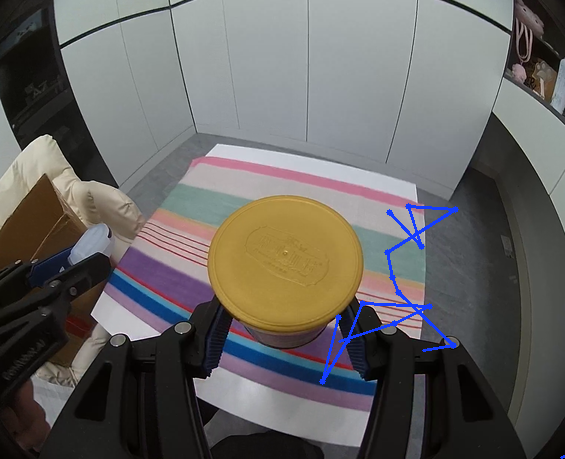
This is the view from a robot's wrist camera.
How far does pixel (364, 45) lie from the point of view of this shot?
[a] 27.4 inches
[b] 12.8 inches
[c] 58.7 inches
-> [a]
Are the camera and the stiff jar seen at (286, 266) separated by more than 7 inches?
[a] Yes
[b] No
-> [b]
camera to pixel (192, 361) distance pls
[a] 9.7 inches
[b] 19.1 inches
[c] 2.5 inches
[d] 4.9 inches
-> [c]
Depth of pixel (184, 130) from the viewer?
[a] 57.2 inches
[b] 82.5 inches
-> [a]
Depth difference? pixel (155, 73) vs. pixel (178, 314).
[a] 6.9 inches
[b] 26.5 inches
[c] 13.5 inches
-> [b]
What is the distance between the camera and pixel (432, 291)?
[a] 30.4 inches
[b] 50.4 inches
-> [a]
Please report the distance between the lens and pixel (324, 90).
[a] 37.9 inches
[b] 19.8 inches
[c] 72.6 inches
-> [a]
